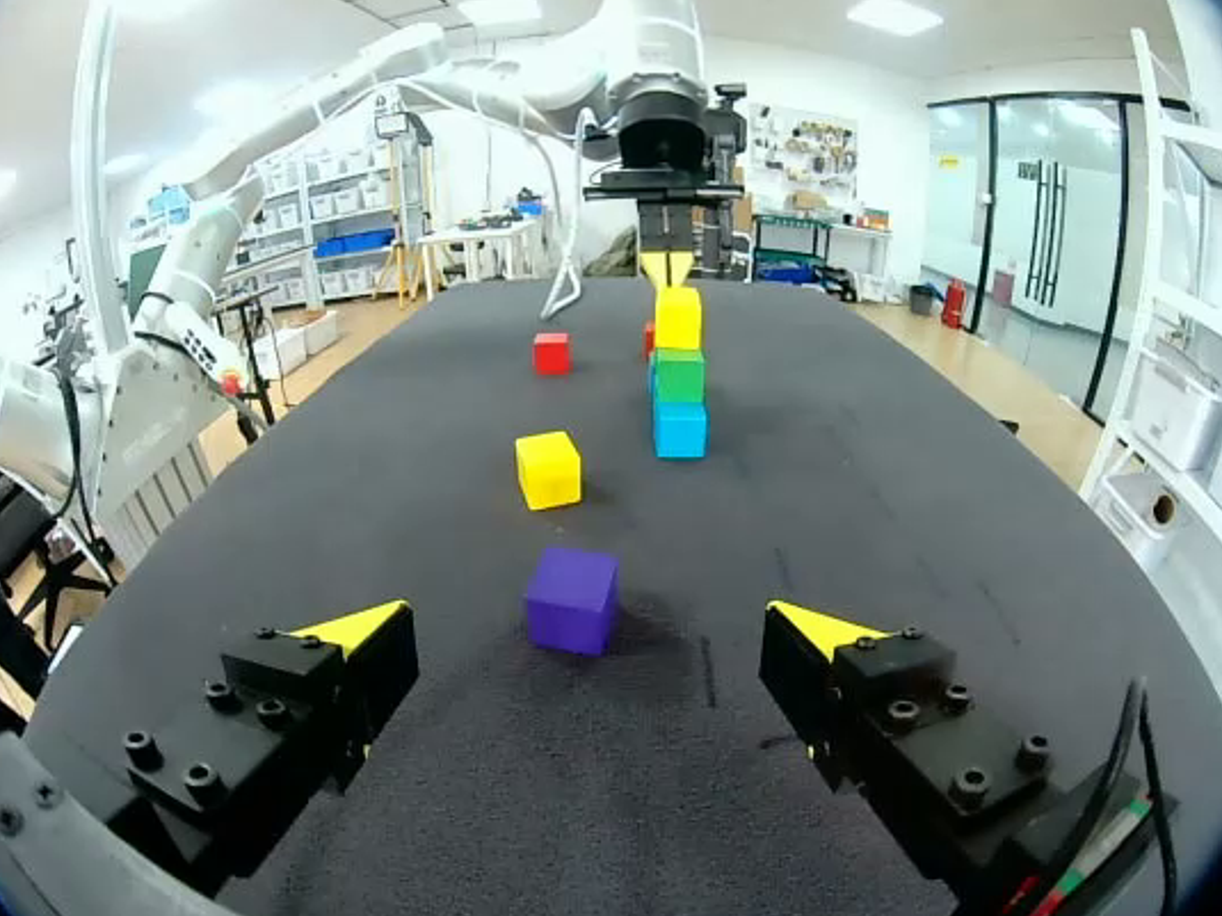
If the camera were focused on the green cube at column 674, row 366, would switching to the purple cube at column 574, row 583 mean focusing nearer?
Yes
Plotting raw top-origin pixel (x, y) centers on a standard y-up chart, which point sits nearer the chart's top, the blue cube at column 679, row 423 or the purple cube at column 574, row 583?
The purple cube
